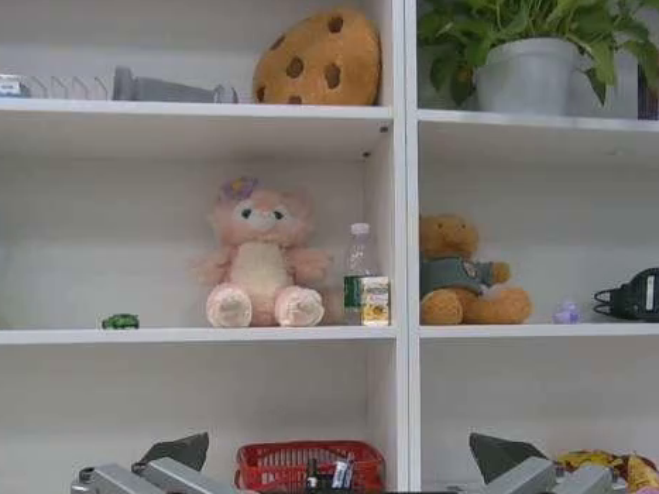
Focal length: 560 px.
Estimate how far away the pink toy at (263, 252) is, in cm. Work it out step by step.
True size: about 19.0 cm
Edges: (216, 252), (325, 252)
Size in the image = 325 - 216 = 109 px
Distance = focal length * true size / size in the image = 560 * 19.0 / 109 = 97.6 cm
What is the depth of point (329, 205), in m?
1.10
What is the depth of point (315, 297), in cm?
88.3
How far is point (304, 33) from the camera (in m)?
0.97
